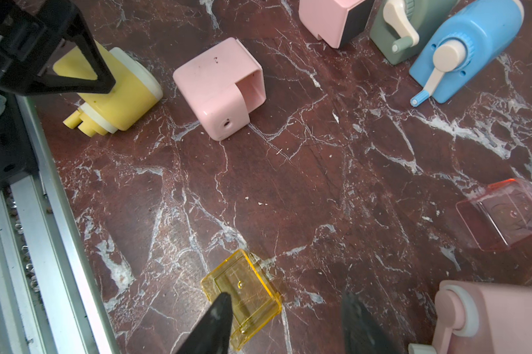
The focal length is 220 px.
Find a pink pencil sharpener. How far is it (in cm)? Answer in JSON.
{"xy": [336, 4], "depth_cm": 23.8}
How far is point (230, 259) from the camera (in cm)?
21.6
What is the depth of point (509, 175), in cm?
25.1
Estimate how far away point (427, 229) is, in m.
0.232
